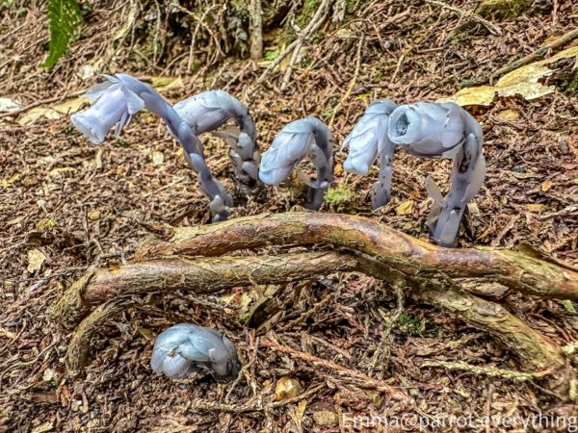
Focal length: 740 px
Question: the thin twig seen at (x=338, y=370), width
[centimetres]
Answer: 0.2

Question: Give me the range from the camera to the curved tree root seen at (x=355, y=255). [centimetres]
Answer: 23.5

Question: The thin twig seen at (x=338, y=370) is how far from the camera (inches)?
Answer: 9.1

